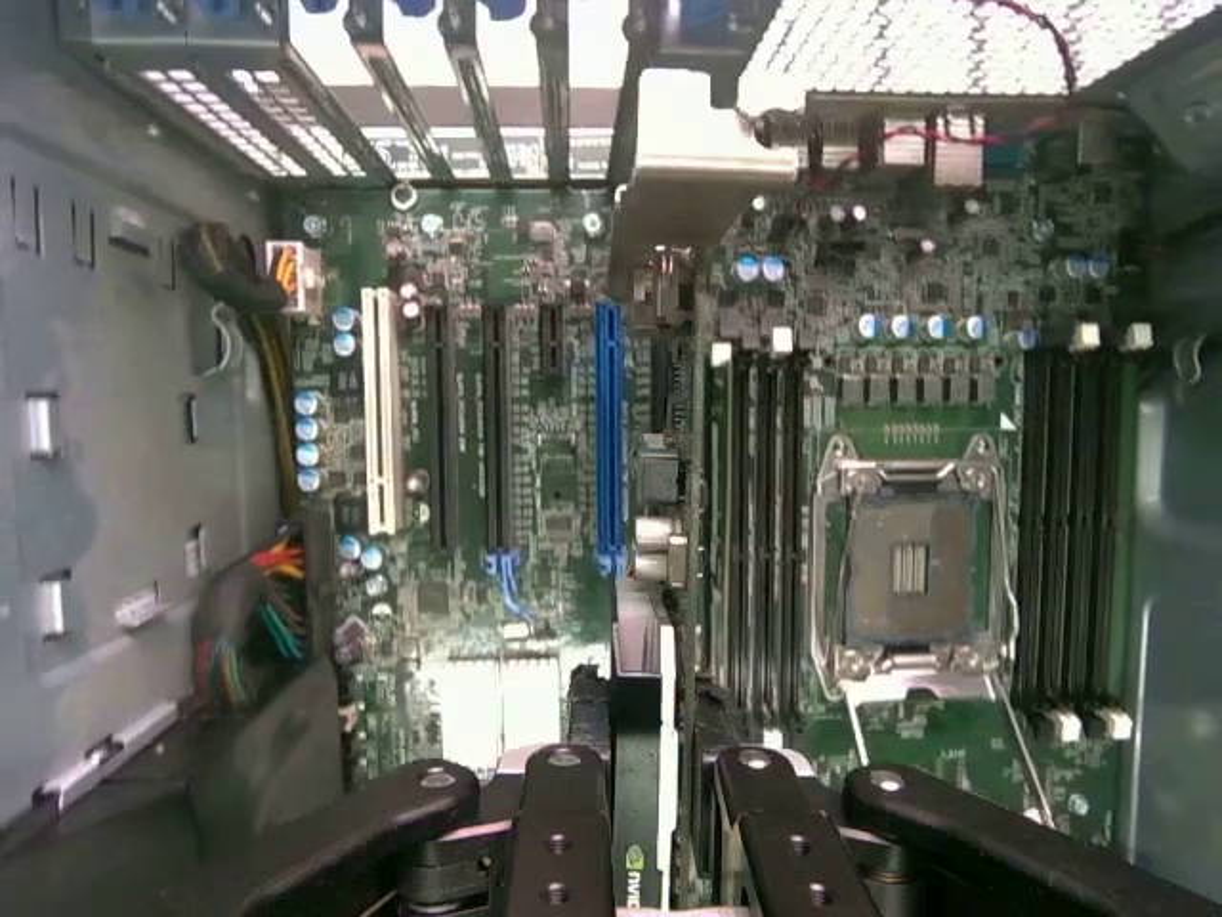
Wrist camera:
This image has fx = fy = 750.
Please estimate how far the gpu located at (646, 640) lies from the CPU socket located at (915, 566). 18.9 centimetres
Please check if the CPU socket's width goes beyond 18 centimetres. No
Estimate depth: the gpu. 13.7 centimetres
